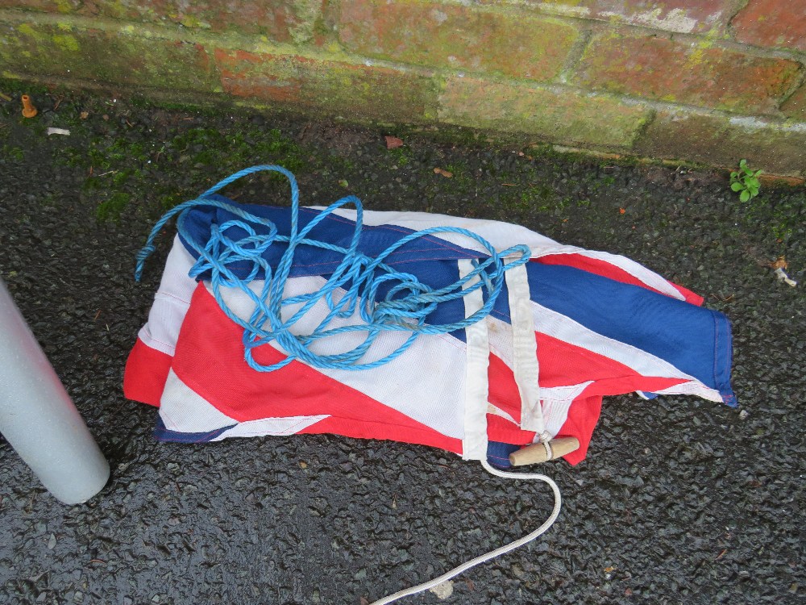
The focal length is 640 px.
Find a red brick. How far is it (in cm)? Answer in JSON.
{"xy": [328, 85], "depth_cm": 64.1}
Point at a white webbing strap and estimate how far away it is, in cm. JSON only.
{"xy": [475, 374], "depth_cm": 51.7}
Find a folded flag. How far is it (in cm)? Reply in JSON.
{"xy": [409, 331], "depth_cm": 52.2}
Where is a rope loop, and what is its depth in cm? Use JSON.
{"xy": [338, 284], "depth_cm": 52.1}
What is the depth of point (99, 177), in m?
0.625
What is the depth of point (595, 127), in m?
0.659
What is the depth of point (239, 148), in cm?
65.1
